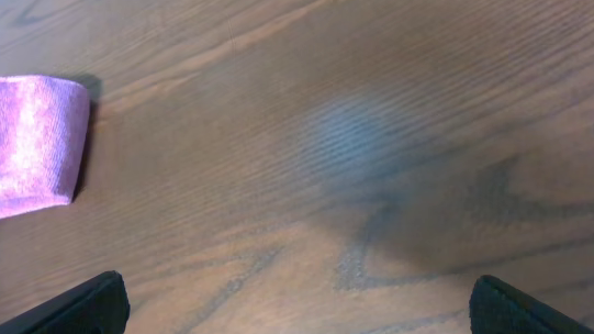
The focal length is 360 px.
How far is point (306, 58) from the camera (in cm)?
28.9
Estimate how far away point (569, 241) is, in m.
0.188
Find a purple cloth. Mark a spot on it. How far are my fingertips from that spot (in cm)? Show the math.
Where the fingertips would meet: pixel (293, 301), depth ≈ 9.5 cm
Purple cloth: pixel (18, 115), depth ≈ 33.2 cm
Forward = object depth - fingertip depth = 33.2 - 9.5 = 23.7 cm
Right of the fingertips ≈ -26.0 cm
Down from the fingertips ≈ -8.7 cm
Straight-line distance = √(forward² + right² + down²) = √(23.7² + (-26.0)² + (-8.7)²) = 36.2 cm
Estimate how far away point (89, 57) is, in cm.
39.3
